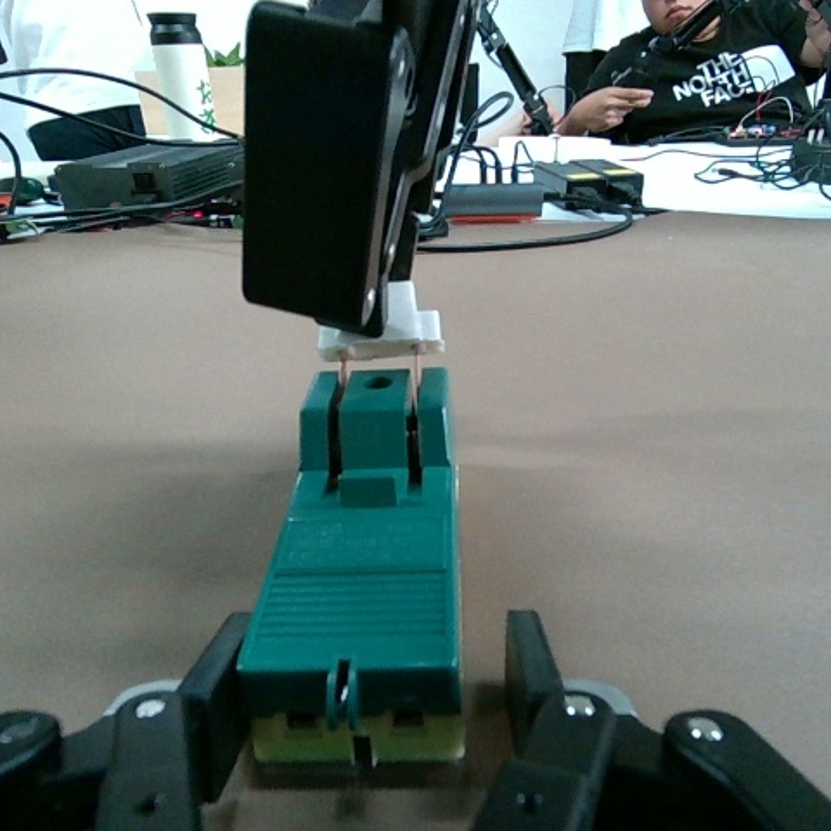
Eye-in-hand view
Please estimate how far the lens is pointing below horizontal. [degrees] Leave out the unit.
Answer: 28
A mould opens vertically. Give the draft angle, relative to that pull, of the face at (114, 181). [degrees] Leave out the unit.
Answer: 6
